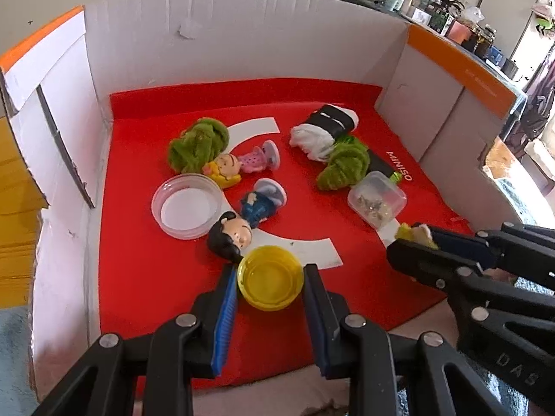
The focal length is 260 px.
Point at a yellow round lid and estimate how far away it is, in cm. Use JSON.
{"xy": [270, 274], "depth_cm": 11.8}
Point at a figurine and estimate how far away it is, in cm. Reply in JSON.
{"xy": [230, 235], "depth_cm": 12.2}
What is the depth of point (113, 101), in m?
0.168
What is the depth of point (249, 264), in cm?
11.7
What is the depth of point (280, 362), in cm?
10.5
